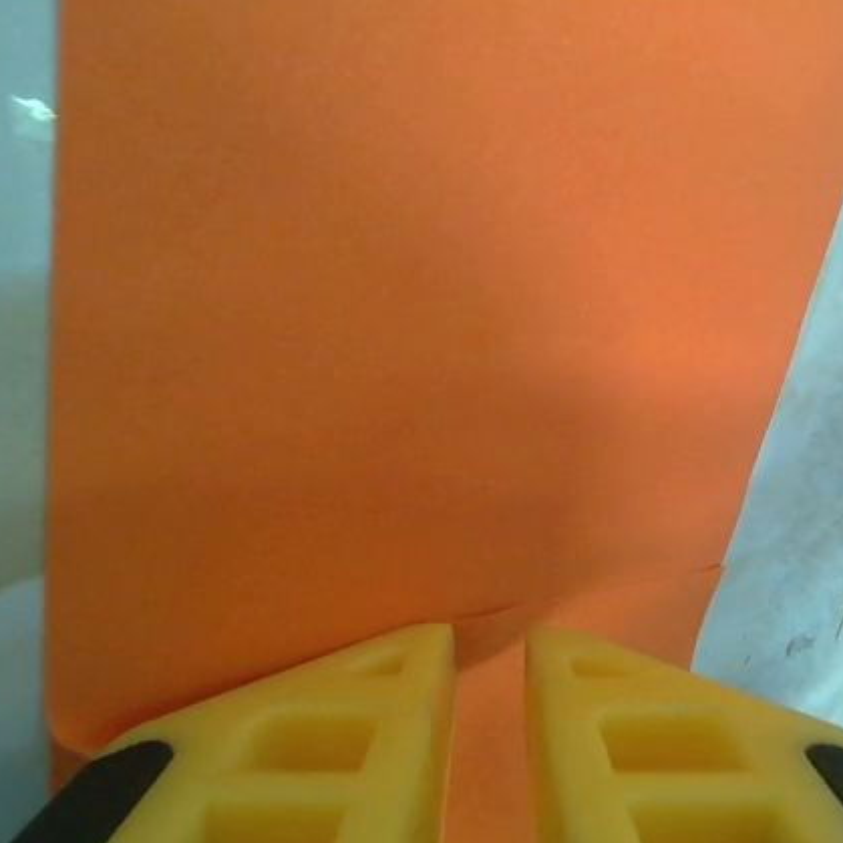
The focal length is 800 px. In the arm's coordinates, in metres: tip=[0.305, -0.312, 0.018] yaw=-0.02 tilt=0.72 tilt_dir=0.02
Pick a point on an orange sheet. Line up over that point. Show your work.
Orange sheet: at (451, 184)
Spot straight below the gripper: (476, 651)
Gap right in the picture: about -0.002 m
Gap up in the picture: about 0.056 m
Picture right, in the arm's axes = (cos(yaw), sin(yaw)) = (cos(-0.02), sin(-0.02)) = (1.000, -0.020)
Picture up, in the arm's axes = (-sin(yaw), cos(yaw)) = (0.020, 1.000)
Move = gap right * picture right + gap up * picture up = -0.002 * (1.000, -0.020) + 0.056 * (0.020, 1.000) = (-0.001, 0.056) m
Goal = tip + move = (0.305, -0.312) + (-0.001, 0.056) = (0.304, -0.256) m
Length of the move = sqrt((-0.001)^2 + 0.056^2) = 0.056 m
Lined up before the move (within 0.02 m)? 0.056 >= 0.02, so no
